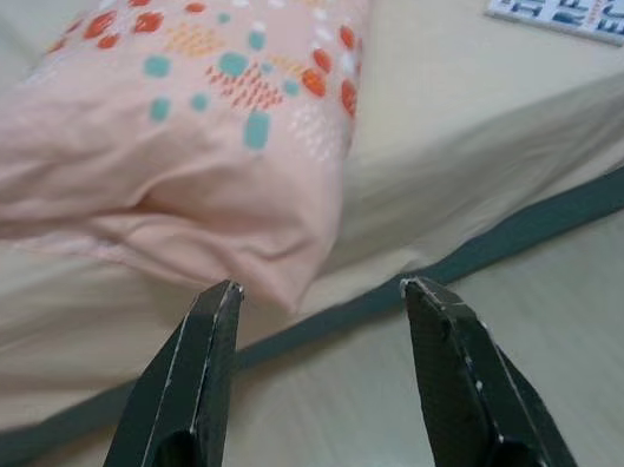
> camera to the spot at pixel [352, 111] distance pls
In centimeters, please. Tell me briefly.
59.8 centimetres from the camera.
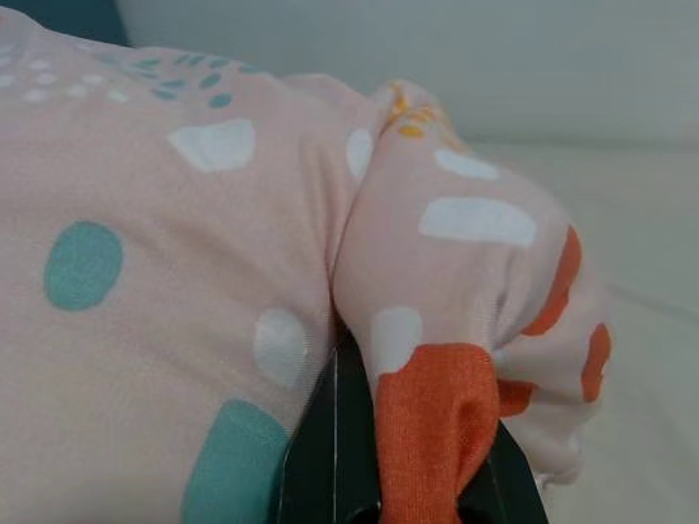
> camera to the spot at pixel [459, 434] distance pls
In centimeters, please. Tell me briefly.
6.6 centimetres from the camera.
